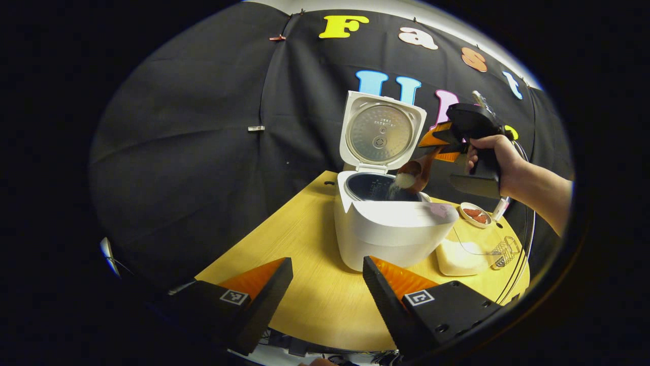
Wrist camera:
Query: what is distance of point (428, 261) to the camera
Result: 33.7 cm
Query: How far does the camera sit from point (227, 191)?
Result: 72.5 cm
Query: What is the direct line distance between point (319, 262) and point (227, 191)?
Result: 65.0 cm
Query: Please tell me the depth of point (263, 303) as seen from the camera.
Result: 6.8 cm
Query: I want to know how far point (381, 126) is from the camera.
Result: 40.7 cm
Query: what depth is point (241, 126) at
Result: 67.7 cm
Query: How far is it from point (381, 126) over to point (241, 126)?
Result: 65.3 cm
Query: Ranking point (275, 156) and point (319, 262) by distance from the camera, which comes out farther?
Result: point (275, 156)
